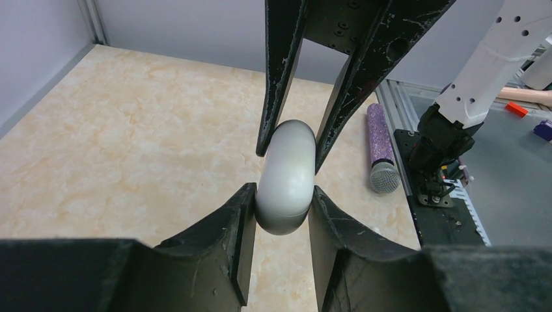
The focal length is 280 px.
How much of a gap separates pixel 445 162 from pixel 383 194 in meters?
0.130

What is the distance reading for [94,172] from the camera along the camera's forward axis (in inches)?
17.54

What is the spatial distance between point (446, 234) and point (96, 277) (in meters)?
0.552

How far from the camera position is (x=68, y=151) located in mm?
463

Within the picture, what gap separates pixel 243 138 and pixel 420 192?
35.1cm

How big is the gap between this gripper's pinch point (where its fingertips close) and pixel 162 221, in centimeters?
32.4

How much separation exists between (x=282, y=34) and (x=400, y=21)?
4.7cm

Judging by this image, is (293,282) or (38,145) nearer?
(293,282)

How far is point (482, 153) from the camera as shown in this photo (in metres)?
0.640

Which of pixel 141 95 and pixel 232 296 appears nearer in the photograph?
pixel 232 296

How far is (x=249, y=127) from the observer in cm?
57.2

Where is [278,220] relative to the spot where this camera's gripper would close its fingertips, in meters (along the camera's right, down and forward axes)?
(-0.001, 0.007, -0.034)

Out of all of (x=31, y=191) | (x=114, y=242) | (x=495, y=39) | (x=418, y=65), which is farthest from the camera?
(x=418, y=65)

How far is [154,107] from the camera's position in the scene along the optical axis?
0.565 metres

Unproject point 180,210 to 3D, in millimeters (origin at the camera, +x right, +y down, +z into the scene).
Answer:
(-152, 84, 428)

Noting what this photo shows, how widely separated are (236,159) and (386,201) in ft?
0.926

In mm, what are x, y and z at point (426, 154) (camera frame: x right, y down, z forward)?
(272, -3, 522)

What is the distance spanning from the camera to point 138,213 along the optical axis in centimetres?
41.3

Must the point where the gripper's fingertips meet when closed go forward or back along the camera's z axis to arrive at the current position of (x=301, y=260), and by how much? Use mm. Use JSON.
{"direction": "forward", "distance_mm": 259}

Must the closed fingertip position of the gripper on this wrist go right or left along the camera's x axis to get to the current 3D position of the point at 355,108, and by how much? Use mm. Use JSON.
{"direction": "right", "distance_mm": 35}

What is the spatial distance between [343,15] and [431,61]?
736 millimetres

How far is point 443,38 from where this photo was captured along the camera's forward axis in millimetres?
702

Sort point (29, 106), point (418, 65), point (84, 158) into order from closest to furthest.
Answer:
point (84, 158) → point (29, 106) → point (418, 65)

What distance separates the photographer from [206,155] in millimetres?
506

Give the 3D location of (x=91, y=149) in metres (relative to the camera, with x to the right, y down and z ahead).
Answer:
(-0.321, -0.012, 0.473)

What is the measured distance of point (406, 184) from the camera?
0.541 meters

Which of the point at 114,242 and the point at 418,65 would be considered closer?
the point at 114,242
